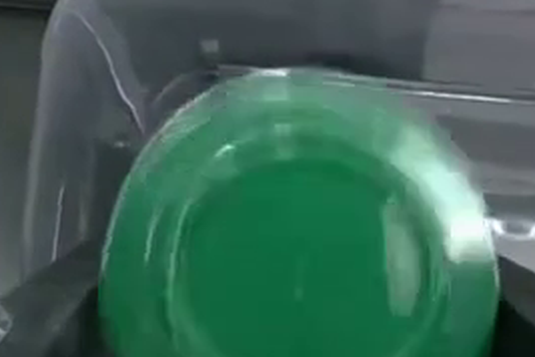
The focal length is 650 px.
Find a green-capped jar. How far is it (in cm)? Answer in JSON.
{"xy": [287, 269], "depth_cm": 7.3}
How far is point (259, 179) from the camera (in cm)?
7.3
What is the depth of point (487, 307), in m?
0.075
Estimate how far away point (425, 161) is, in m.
0.074
